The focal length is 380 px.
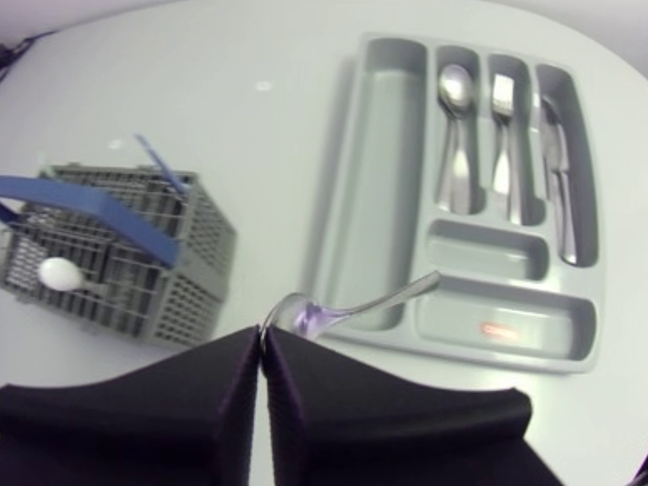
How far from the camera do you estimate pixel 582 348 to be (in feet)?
0.973

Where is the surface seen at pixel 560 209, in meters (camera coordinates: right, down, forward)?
(0.267, -0.035, 0.365)

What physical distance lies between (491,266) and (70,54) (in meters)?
0.880

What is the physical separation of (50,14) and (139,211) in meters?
0.828

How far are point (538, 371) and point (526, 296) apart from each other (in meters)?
0.077

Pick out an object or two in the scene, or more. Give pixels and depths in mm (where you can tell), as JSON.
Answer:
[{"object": "metal spoon", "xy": [366, 303]}, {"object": "fork", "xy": [503, 117], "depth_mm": 411}, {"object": "knife", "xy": [558, 139], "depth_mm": 395}]

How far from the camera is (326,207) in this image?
405mm

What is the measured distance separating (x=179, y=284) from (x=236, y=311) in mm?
96

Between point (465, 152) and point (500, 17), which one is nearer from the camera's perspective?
point (465, 152)

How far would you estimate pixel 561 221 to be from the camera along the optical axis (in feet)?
1.182

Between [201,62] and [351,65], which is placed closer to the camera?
[351,65]

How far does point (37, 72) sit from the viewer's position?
24.76 inches

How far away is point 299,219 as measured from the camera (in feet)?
1.324

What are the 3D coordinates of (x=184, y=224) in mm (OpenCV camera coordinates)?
(-109, -14, 283)

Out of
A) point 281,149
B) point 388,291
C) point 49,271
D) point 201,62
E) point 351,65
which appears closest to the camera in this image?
point 49,271

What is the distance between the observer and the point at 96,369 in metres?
0.363

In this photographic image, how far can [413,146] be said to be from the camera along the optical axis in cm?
41.8

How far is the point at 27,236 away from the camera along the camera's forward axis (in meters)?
0.299
